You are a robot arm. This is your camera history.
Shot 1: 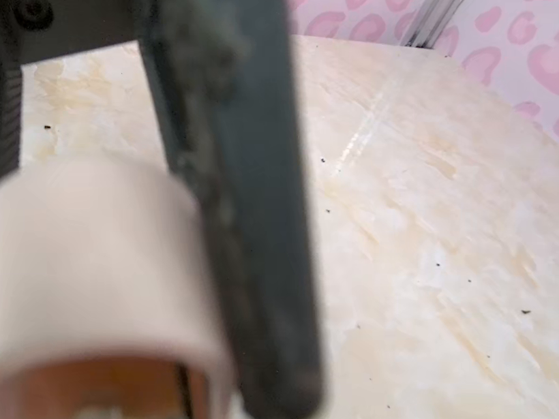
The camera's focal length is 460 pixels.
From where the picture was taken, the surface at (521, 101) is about 30.3 inches away.
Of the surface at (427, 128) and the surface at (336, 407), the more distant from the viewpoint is the surface at (427, 128).
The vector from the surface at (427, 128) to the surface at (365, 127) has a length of 3.5 inches.
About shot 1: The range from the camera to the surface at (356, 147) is 20.0 inches.
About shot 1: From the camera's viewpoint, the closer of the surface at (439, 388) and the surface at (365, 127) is the surface at (439, 388).
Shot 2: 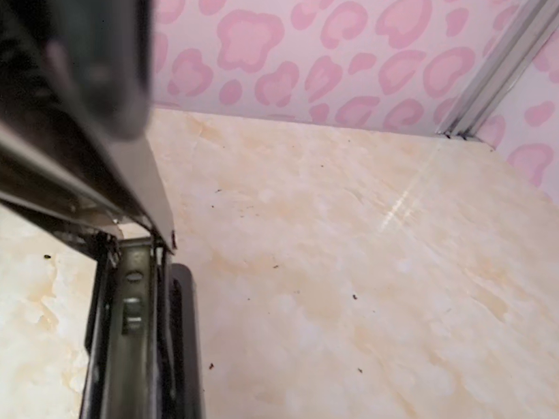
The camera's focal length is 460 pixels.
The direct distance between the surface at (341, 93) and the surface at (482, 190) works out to 8.5 inches.
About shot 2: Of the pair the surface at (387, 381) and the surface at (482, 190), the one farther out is the surface at (482, 190).
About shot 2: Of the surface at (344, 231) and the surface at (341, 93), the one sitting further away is the surface at (341, 93).
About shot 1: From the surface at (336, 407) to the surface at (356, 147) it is 11.1 inches.
